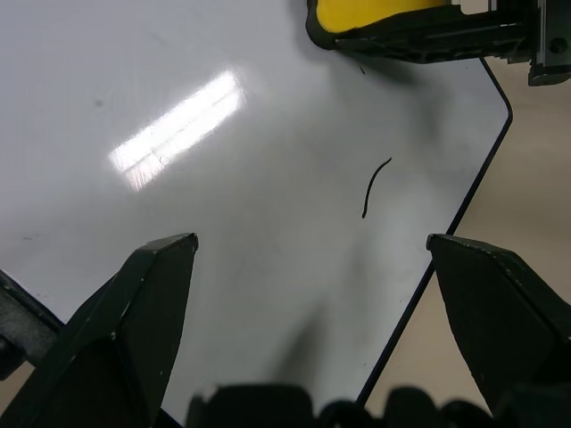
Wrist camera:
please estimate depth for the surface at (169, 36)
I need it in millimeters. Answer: The depth of the surface at (169, 36) is 125 millimeters.
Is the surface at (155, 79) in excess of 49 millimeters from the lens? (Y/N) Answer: Y.
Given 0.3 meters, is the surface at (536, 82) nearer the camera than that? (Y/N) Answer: Y.
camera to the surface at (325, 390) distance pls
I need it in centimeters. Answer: From the lens, the surface at (325, 390) is about 13.6 centimeters away.
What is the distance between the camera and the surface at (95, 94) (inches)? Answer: The surface at (95, 94) has a depth from the camera of 4.3 inches.
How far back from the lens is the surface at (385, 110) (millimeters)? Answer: The depth of the surface at (385, 110) is 181 millimeters.
